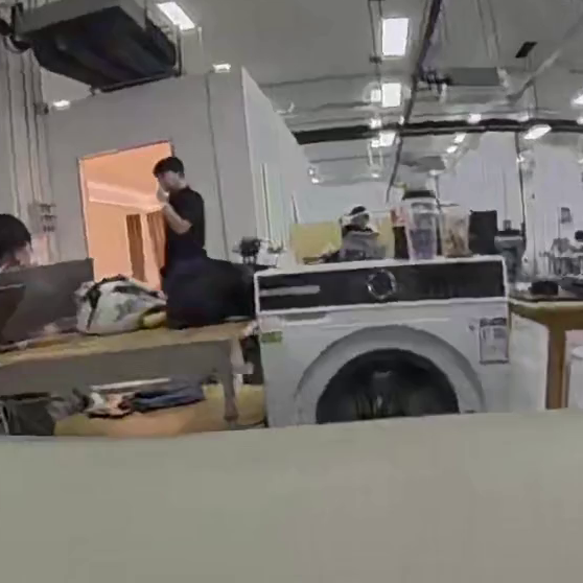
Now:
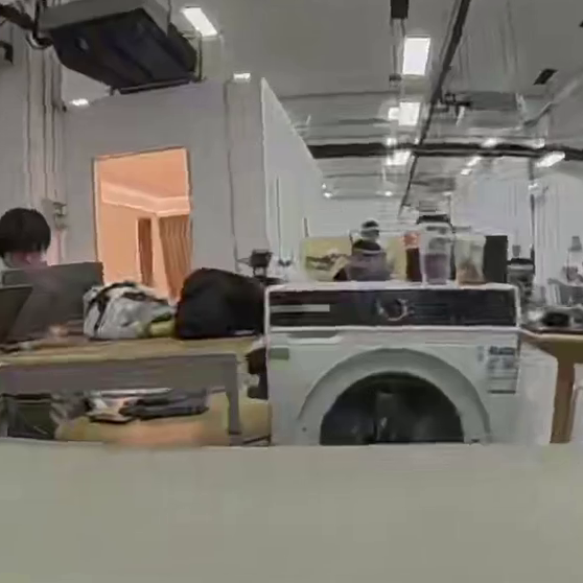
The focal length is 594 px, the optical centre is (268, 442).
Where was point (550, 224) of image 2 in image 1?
[539, 196]
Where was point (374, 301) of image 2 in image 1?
[363, 279]
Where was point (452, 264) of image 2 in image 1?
[439, 239]
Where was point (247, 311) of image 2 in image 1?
[238, 298]
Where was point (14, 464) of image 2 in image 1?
[10, 463]
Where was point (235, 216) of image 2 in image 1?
[223, 207]
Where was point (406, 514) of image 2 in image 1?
[400, 488]
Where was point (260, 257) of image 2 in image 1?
[250, 245]
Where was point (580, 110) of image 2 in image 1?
[563, 80]
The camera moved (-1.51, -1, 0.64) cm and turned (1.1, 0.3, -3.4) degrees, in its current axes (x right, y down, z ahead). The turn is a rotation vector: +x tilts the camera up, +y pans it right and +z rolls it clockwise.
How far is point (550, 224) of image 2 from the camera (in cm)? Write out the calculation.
Match in image 1: (539, 196)
Lens distortion: too large to triangulate
Depth by eye ≈ 718.5 cm
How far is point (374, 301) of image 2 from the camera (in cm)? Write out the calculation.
Match in image 1: (363, 279)
Lens distortion: small
With the camera's turn undone = (363, 279) rotated by (-1.1, -0.3, 3.4) degrees = (368, 297)
Disparity in x = 368 − 374 = -6 px, too small to triangulate
Depth by eye ≈ 131.0 cm
